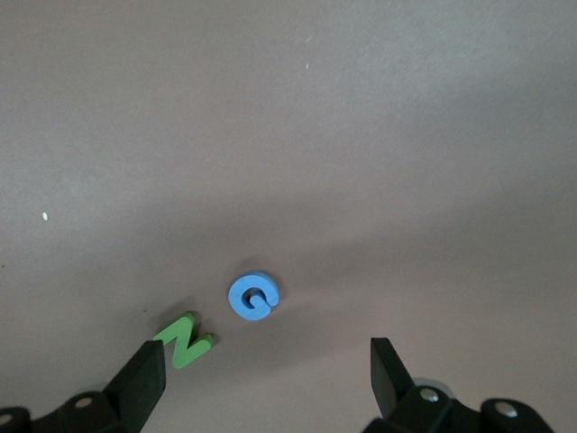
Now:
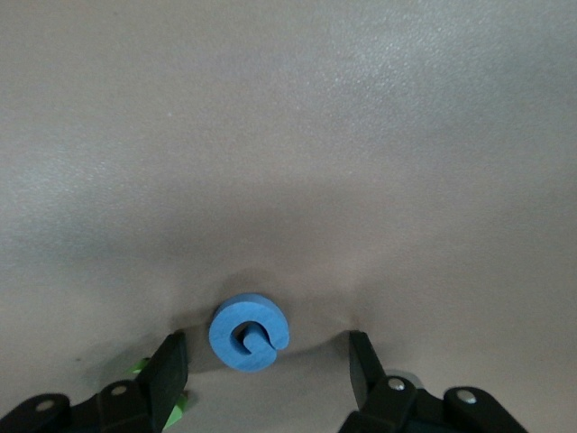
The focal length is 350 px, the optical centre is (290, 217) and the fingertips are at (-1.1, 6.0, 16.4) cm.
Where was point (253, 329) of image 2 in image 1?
[256, 292]
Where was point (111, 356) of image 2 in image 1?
[165, 310]
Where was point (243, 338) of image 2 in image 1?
[250, 298]
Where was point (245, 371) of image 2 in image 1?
[251, 319]
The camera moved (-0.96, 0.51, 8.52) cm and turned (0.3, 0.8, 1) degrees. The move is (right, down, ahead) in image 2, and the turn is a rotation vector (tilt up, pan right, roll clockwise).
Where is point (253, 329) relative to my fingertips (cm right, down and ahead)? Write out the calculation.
Same point in image 1: (256, 292)
Lens distortion: small
Without the rotation = (256, 292) rotated by (-0.3, -0.8, -1) degrees = (252, 295)
Shift in y = 295 − 329 = -34 px
Pixels from centre = 295 − 217 = 78 px
Depth = (focal length × move down − pixels from centre × move ahead) / shift = (350 × 0.51 − 78 × 8.52) / (-34) = (178.5 − 664.56) / (-34) = -486.06 / (-34) = 14.3 cm
Right of the camera = (x − centre x) × depth / focal length = (253 − 290) × 14.3 / 350 = -1.5 cm
Down from the camera = (y − centre y) × depth / focal length = (329 − 217) × 14.3 / 350 = 4.6 cm
From the fingertips = (right, down, depth) − fingertips = (-1.5, 4.6, 14.3) − (-1.1, 6.0, 16.4) = (-0.4, -1.4, -2.1) cm
Would closing now pinch that exact spot? maybe
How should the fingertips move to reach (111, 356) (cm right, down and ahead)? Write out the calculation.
Same point in image 1: (165, 310)
Lens distortion: small
Without the rotation = (165, 310) rotated by (-0.3, -0.8, -1) degrees = (161, 315)
Shift in x = 161 − 111 = 50 px
Pixels from centre = 161 − 290 = -129 px
Depth = (focal length × move right − pixels from centre × move ahead) / shift = (350 × (-0.96) − (-129) × 8.52) / 50 = (-336 − (-1099.08)) / 50 = 763.08 / 50 = 15.3 cm
Right of the camera = (x − centre x) × depth / focal length = (111 − 290) × 15.3 / 350 = -7.8 cm
Down from the camera = (y − centre y) × depth / focal length = (356 − 217) × 15.3 / 350 = 6.1 cm
From the fingertips = (right, down, depth) − fingertips = (-7.8, 6.1, 15.3) − (-1.1, 6.0, 16.4) = (-6.7, 0.1, -1.1) cm
Would closing now pinch that exact spot? no
